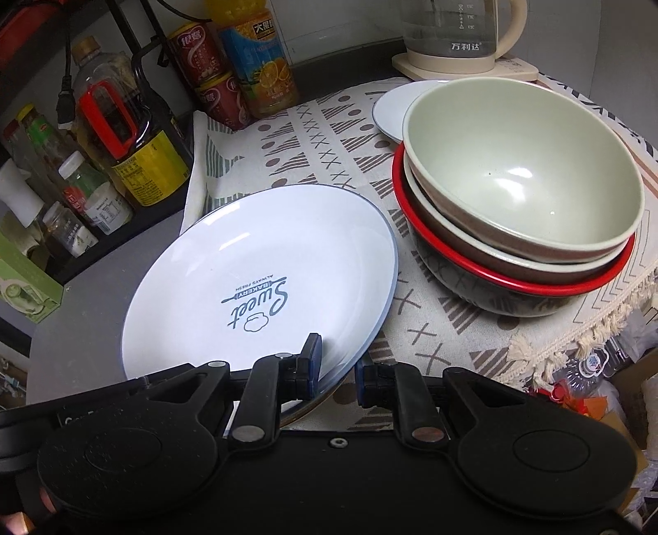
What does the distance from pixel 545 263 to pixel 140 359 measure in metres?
0.23

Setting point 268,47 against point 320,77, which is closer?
point 268,47

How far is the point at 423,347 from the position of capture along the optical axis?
0.19 meters

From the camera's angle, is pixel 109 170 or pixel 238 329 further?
pixel 109 170

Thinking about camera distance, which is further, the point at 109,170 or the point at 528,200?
the point at 109,170

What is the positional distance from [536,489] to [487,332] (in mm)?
172

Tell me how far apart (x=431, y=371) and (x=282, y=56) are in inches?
17.41

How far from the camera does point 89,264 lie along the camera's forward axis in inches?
13.82

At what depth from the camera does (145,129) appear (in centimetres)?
27.3

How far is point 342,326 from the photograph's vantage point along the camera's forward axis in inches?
6.63

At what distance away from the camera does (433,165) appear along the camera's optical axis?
0.618 feet

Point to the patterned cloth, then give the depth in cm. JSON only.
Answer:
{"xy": [313, 136], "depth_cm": 36.0}

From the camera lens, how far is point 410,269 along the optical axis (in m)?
0.23

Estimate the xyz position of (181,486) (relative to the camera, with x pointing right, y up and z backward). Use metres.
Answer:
(-0.026, -0.036, -0.038)

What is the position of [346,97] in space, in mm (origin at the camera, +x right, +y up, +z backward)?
(16, 259, -399)

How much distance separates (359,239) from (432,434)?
143mm

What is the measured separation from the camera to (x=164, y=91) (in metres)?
0.37

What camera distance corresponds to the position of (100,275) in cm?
33.5
